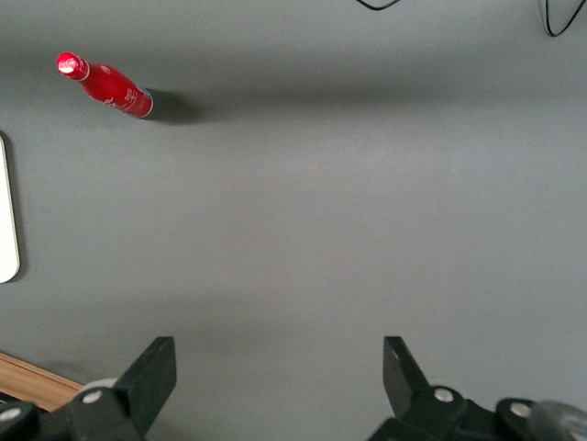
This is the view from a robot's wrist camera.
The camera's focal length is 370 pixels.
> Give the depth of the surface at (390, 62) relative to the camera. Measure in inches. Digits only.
23.0
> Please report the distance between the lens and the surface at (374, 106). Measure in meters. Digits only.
0.592
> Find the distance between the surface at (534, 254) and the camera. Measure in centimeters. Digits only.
63.4
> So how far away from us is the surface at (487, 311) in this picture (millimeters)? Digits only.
641
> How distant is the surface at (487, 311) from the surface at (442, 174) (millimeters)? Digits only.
257
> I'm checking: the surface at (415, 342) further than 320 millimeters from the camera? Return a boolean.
true
